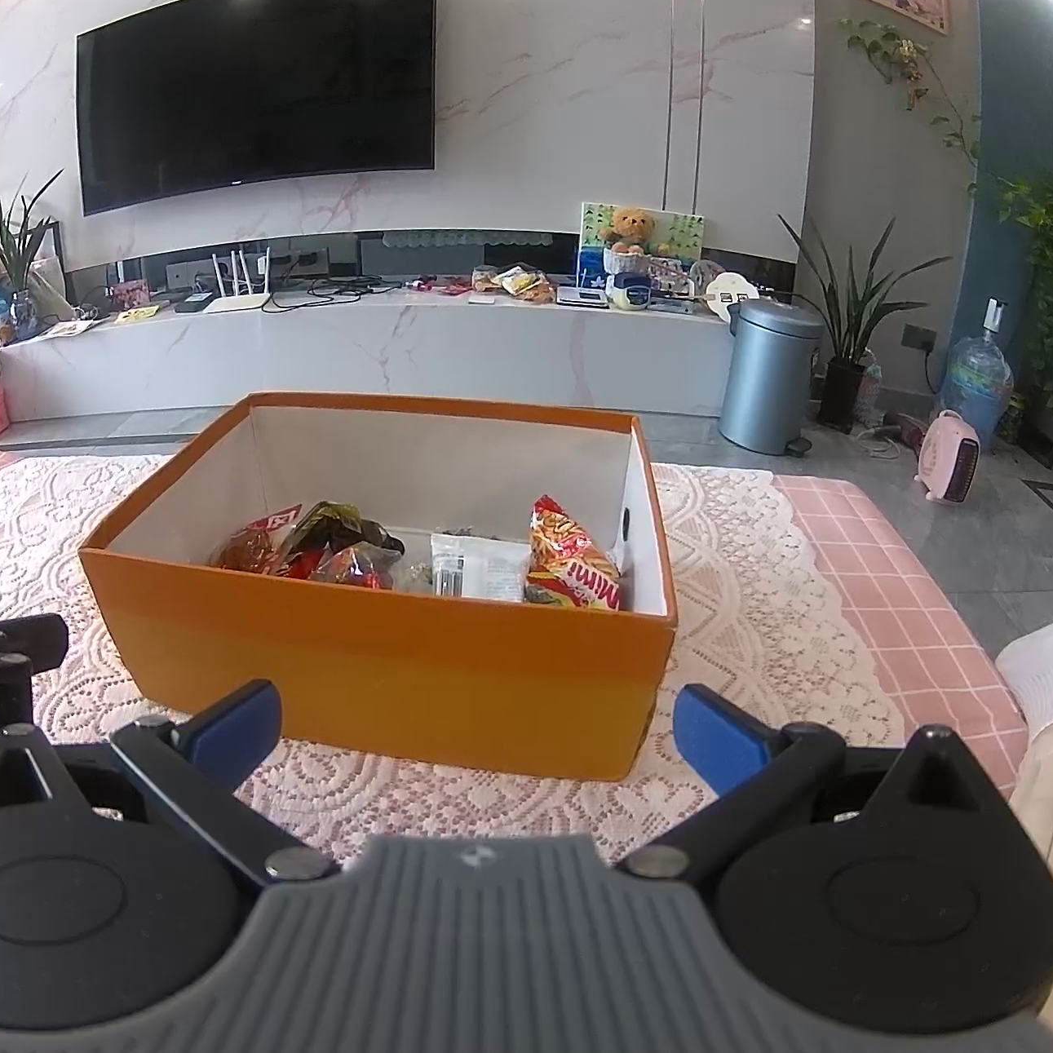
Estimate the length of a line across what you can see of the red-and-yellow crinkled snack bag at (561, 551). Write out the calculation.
Real size ≈ 5.1 cm
Endpoints: (530, 549), (608, 555)
Apparent size = sqrt((608 - 530)^2 + (555 - 549)^2) = 78 px
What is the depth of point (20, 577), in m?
0.434
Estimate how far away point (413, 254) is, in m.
1.750
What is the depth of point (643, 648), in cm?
24.5
